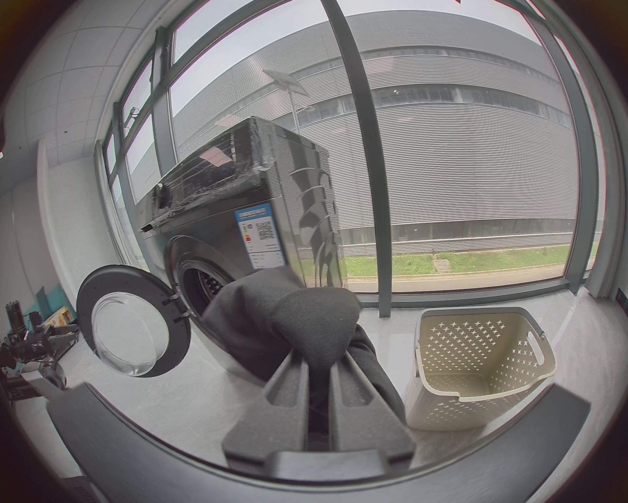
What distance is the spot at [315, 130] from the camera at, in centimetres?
It's 72.3 centimetres away.
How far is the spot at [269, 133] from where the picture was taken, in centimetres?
That's 21.6 centimetres.
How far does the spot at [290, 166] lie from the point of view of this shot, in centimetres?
That's 27.7 centimetres.
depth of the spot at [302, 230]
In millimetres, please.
Approximately 312 millimetres.
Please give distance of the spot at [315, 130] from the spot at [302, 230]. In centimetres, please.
roughly 69.0 centimetres
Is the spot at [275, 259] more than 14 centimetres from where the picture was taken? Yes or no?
Yes
